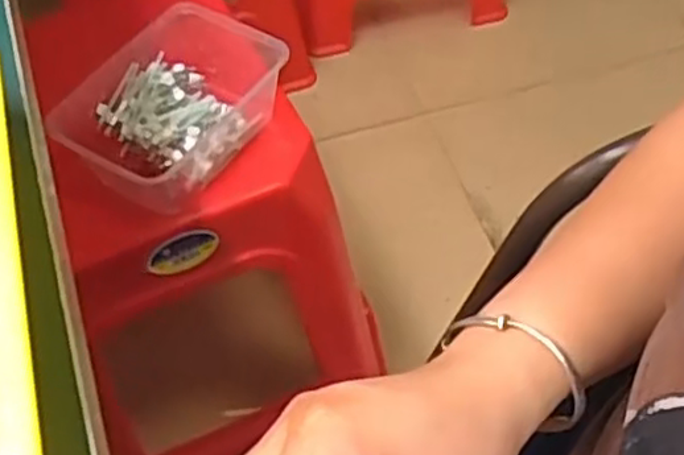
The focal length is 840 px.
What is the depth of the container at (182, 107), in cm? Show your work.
Endpoints: (100, 179), (260, 30)
Actual size: about 17.3 cm
Size in pixels = sqrt((260 - 100)^2 + (179 - 30)^2) = 219 px
Distance = focal length * actual size / size in pixels = 840 * 17.3 / 219 = 66.4 cm
